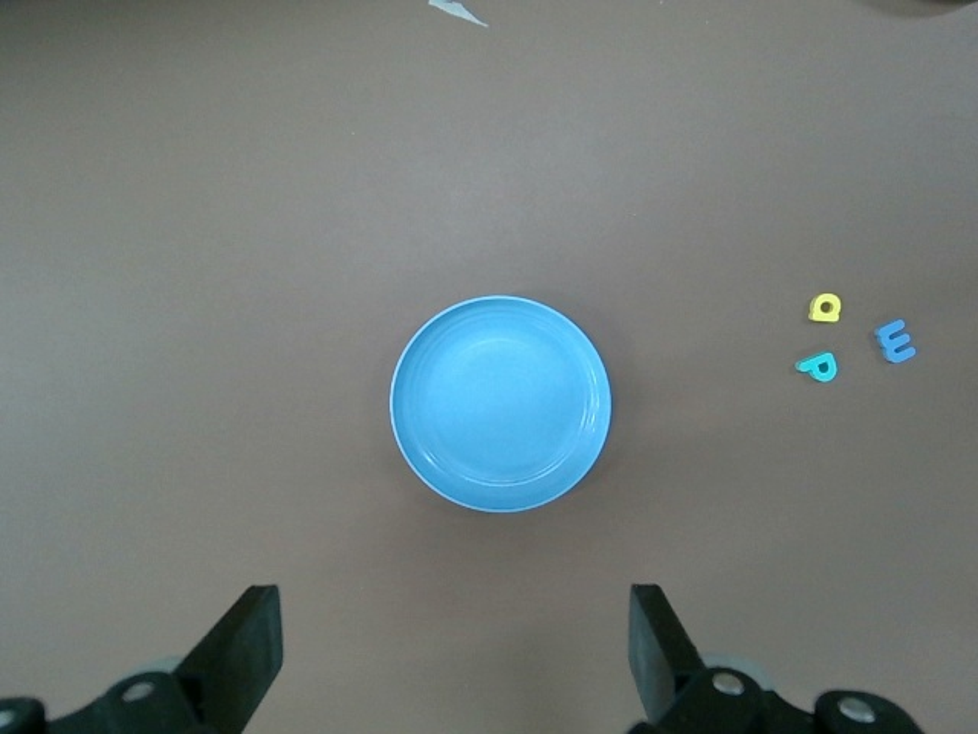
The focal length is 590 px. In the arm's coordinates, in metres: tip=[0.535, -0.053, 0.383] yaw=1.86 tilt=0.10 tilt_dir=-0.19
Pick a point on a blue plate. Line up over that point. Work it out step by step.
Blue plate: pixel (500, 390)
Spot straight below the gripper: (502, 366)
Error right in the image ≈ -0.002 m
Error up in the image ≈ -0.022 m
Image right, in the arm's axes = (cos(yaw), sin(yaw)) = (cos(1.86), sin(1.86)) = (-0.285, 0.958)
Image up, in the arm's axes = (-sin(yaw), cos(yaw)) = (-0.958, -0.285)
Move = error right × image right + error up × image up = -0.002 × (-0.285, 0.958) + (-0.022) × (-0.958, -0.285) = (0.022, 0.004) m
Target = tip + move = (0.535, -0.053) + (0.022, 0.004) = (0.557, -0.049) m
Length of the move = √(0.022² + 0.004²) = 0.022 m
Already lined up (within 0.02 m)? 0.022 ≥ 0.02, so no
